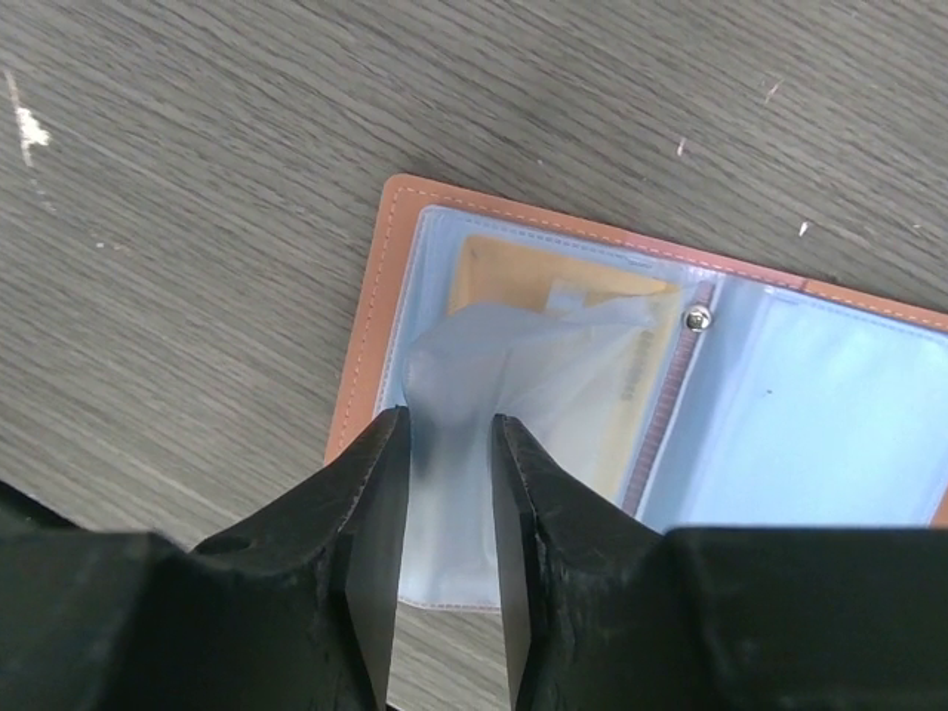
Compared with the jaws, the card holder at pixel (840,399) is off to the right.
